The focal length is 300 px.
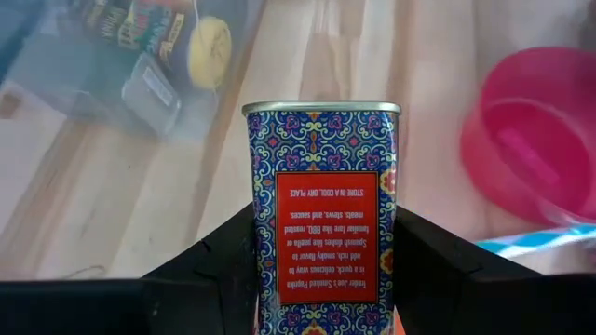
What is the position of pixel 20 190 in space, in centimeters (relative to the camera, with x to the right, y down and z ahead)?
(-18.9, 1.7, 20.6)

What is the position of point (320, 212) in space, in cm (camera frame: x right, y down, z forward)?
(0.6, 1.2, 8.0)

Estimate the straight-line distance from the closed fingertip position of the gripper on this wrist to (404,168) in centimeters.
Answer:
12.3

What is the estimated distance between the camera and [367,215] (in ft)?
0.26

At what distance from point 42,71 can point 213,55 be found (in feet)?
0.32

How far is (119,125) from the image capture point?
0.22 m

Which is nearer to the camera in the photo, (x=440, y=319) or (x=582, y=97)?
(x=440, y=319)

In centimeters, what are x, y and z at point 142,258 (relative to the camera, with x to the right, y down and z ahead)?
(-9.7, 5.8, 19.0)

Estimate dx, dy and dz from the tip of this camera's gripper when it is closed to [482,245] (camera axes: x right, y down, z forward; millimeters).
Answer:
(102, 30, 74)

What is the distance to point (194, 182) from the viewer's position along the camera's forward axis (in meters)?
0.21

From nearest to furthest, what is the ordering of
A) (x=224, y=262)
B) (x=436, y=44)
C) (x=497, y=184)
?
(x=224, y=262), (x=497, y=184), (x=436, y=44)

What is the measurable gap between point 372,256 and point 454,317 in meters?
0.02

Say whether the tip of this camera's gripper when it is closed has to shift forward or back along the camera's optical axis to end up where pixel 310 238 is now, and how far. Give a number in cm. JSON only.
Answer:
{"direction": "back", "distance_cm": 2.9}

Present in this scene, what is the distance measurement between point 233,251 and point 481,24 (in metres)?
0.30

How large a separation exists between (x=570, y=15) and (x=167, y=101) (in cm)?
34.4

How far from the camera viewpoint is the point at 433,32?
26.0cm

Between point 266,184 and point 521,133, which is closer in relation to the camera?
point 266,184

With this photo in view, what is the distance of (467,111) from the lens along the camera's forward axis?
0.23 m

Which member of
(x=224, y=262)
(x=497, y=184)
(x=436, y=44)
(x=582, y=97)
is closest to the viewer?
(x=224, y=262)

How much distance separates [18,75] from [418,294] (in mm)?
238

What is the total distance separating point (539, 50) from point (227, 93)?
0.710ft

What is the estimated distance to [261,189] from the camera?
81 millimetres

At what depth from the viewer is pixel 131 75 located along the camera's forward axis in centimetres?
17.2

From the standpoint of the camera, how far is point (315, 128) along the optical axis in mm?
79

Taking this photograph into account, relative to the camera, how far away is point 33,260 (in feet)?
0.62

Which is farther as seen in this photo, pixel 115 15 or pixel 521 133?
pixel 521 133

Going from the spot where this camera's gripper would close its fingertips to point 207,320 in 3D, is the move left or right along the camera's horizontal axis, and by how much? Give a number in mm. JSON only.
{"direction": "left", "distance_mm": 27}
